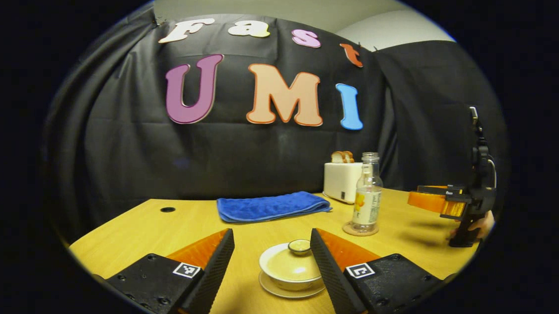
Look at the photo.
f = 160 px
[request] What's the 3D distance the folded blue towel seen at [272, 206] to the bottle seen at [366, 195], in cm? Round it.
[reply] 27 cm
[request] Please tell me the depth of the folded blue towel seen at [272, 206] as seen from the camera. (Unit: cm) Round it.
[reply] 44 cm
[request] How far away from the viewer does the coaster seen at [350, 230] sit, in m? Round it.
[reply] 0.28 m
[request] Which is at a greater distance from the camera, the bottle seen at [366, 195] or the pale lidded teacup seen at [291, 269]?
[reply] the bottle
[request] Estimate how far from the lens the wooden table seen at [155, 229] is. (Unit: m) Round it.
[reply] 0.25 m
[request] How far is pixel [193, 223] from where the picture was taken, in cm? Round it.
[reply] 33 cm
